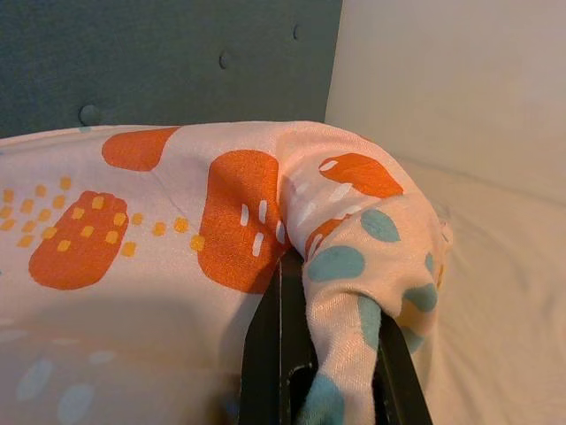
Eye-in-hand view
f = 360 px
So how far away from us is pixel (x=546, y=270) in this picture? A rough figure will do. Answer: 502 mm
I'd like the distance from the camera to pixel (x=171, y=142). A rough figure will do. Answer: 126 mm
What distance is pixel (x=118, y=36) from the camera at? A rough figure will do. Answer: 342 mm
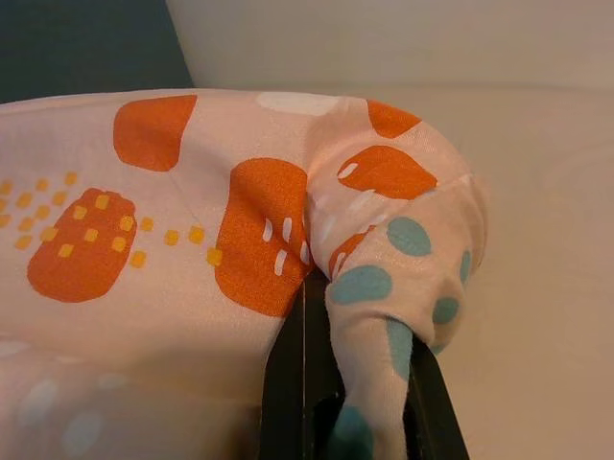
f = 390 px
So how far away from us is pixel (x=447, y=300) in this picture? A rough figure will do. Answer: 75 mm
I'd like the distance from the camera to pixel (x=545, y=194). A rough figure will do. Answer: 534 mm
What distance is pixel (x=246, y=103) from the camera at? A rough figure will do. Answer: 117 mm
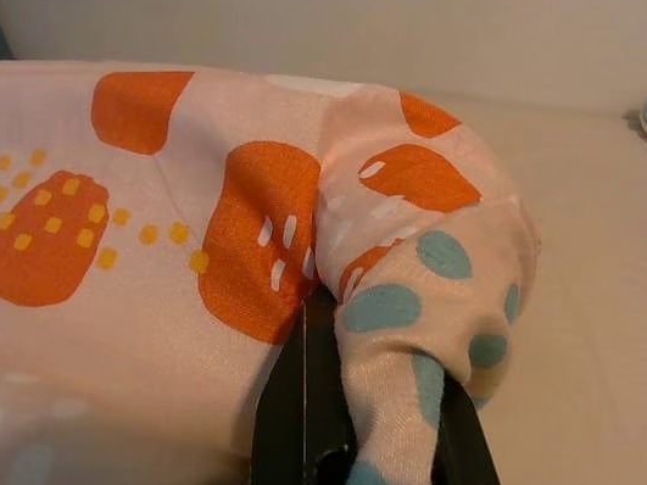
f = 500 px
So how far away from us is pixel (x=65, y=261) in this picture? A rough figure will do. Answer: 117 mm
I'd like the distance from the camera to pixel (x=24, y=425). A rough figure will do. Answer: 79 mm
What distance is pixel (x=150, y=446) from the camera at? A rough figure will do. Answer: 80 mm
